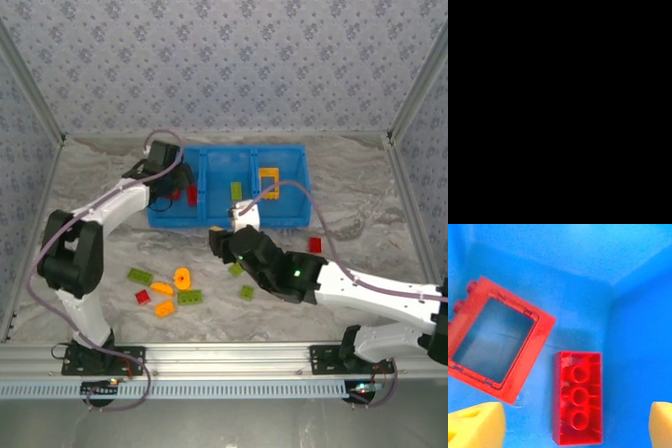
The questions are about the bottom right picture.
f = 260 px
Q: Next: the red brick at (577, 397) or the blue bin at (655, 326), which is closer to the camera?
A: The blue bin, I think.
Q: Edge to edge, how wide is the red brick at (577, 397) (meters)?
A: Around 0.034 m across.
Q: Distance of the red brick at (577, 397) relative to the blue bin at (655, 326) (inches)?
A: ~3.0 in
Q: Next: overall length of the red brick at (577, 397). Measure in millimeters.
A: It's 63 mm long.
